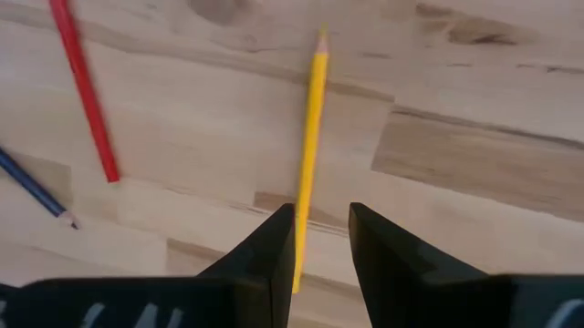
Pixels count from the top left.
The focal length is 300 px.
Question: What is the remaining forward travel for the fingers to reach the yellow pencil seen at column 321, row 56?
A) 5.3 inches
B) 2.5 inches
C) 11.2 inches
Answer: B) 2.5 inches

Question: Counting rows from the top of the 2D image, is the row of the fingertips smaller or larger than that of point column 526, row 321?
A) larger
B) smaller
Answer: B) smaller

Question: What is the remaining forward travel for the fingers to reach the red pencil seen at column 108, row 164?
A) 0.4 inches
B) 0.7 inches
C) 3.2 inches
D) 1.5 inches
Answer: C) 3.2 inches

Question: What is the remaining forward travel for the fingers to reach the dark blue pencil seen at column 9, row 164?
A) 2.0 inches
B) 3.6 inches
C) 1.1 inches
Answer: B) 3.6 inches

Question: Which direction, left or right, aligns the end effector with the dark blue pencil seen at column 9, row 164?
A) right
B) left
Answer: B) left

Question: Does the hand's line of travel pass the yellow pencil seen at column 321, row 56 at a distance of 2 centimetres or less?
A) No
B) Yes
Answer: A) No

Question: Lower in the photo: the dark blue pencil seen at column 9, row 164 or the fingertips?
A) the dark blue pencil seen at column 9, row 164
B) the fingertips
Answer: B) the fingertips

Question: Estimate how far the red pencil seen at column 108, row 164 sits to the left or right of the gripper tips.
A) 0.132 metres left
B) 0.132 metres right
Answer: A) 0.132 metres left

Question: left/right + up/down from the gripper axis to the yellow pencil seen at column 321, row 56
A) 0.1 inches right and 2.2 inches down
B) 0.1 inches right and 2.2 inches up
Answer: B) 0.1 inches right and 2.2 inches up

